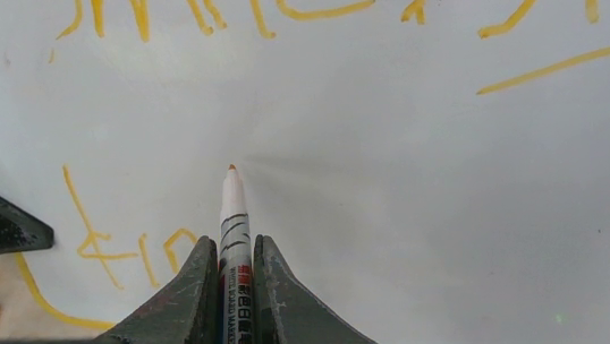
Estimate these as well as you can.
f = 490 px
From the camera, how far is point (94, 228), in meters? That's 0.245 m.
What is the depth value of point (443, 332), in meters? Approximately 0.237 m.
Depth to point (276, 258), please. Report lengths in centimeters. 11.9 cm from the camera.
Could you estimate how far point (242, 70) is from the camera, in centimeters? Its depth is about 18.8 cm.
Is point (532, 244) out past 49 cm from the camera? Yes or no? No.
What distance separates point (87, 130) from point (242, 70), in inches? Approximately 3.2 in.
